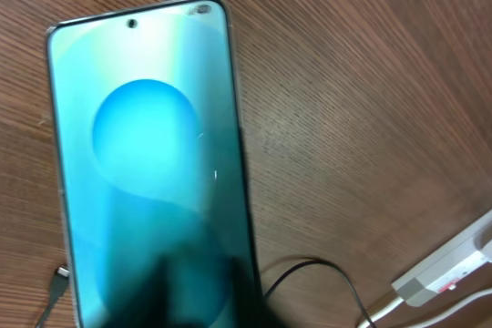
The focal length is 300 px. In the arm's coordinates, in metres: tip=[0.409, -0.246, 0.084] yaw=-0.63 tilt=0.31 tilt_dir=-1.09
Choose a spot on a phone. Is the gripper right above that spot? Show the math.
Phone: pixel (151, 163)
Going straight down, the gripper lands at: (194, 250)
Gap right in the picture ≈ -0.010 m
Gap up in the picture ≈ 0.025 m
Picture right, in the arm's axes = (cos(yaw), sin(yaw)) = (cos(-0.63), sin(-0.63)) = (0.808, -0.589)
Picture up, in the arm's axes = (-sin(yaw), cos(yaw)) = (0.589, 0.808)
Move = gap right × picture right + gap up × picture up = -0.010 × (0.808, -0.589) + 0.025 × (0.589, 0.808) = (0.007, 0.026) m
New position = tip + move = (0.409, -0.246) + (0.007, 0.026) = (0.416, -0.220) m
Distance to move = √(0.007² + 0.026²) = 0.027 m
Lined up (within 0.02 m)? 0.027 ≥ 0.02, so no
